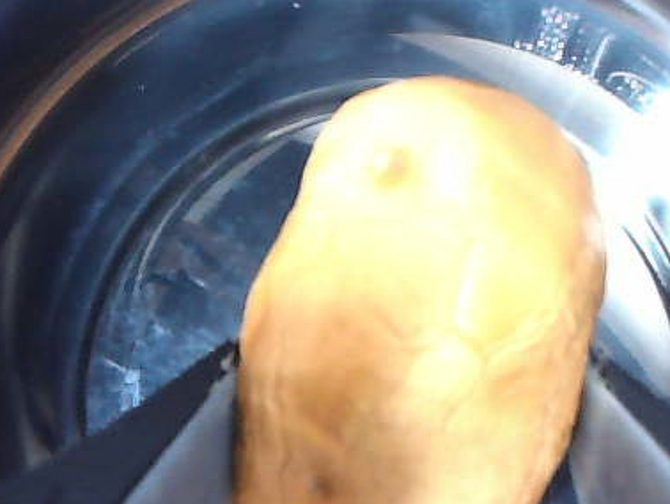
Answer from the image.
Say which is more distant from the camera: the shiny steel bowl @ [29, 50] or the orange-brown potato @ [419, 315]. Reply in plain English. Comparing how far the shiny steel bowl @ [29, 50] and the orange-brown potato @ [419, 315] are from the camera, the farther is the shiny steel bowl.
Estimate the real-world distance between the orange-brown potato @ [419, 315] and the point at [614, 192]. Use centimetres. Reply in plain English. As the crow flies, the orange-brown potato @ [419, 315] to the point at [614, 192] is 8.1 cm.
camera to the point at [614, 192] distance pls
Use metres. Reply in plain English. From where the picture was taken, the point at [614, 192] is about 0.161 m away.
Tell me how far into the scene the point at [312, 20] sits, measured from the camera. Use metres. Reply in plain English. The camera sees the point at [312, 20] at a depth of 0.155 m.
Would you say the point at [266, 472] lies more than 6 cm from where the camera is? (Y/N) Y
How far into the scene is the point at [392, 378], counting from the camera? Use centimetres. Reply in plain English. In this image, the depth of the point at [392, 378] is roughly 9.9 cm.
